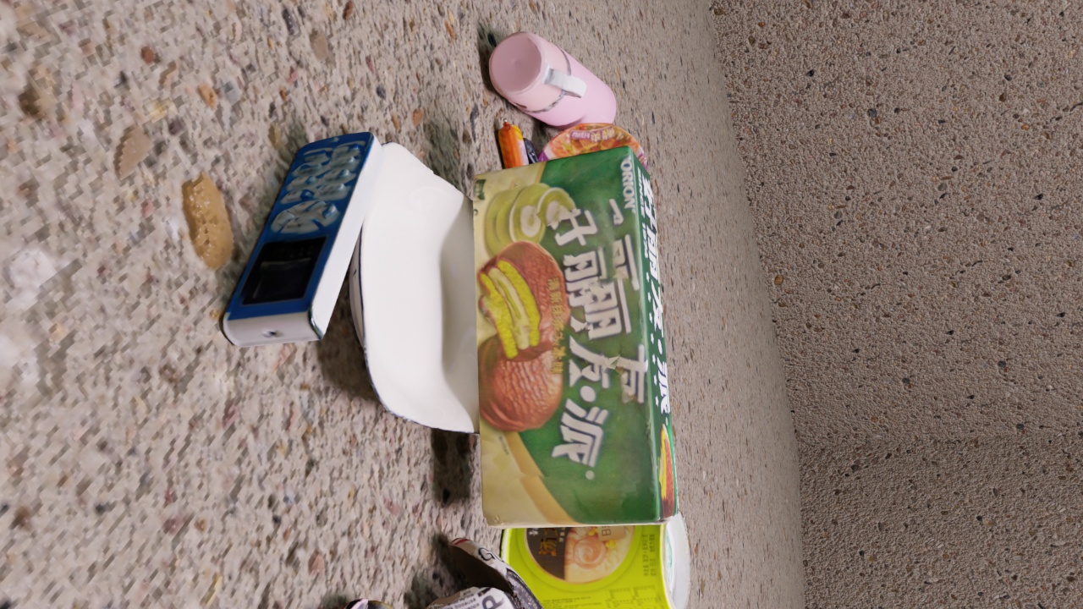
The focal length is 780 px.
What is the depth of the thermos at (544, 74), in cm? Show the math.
Edge pixels: (496, 46), (612, 123)
Actual span across the view ≈ 13.2 cm
Span in pixels = √((612 − 496)² + (123 − 46)²) = 139 px
Depth = focal length × actual span ÷ span in pixels = 780 × 13.2 ÷ 139 = 74.1 cm
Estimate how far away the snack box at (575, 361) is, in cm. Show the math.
Edge pixels: (563, 156), (580, 525)
Actual span across the view ≈ 24.4 cm
Span in pixels = √((580 − 563)² + (525 − 156)²) = 369 px
Depth = focal length × actual span ÷ span in pixels = 780 × 24.4 ÷ 369 = 51.6 cm
